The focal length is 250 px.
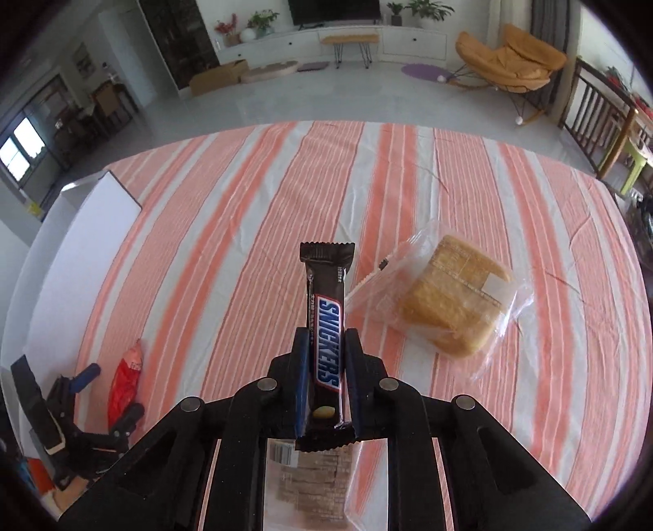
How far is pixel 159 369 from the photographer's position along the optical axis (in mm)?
203

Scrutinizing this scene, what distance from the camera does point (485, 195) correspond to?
0.238 metres

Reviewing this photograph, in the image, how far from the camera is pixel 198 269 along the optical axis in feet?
0.822

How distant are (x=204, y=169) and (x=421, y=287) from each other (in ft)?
1.168

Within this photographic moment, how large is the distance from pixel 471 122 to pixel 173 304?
1.625 m

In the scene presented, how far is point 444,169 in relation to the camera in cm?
26.4

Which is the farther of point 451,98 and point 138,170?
point 451,98

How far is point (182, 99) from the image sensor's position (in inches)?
86.15

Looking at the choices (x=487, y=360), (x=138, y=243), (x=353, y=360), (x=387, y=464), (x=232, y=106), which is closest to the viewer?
(x=353, y=360)

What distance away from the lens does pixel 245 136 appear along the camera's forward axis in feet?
1.200

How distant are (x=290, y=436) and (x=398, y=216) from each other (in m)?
0.223

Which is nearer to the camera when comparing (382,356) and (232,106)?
(382,356)

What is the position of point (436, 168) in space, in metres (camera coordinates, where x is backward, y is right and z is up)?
(-0.266, 0.139, 0.122)

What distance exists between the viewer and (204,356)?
20.4cm

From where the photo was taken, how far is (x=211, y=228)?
0.276 metres

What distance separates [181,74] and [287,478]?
11.771 feet

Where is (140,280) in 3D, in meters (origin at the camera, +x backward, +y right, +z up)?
(-0.261, -0.233, -0.014)

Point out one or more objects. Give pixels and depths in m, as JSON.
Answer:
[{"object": "tabletop", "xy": [252, 229], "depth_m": 0.263}]
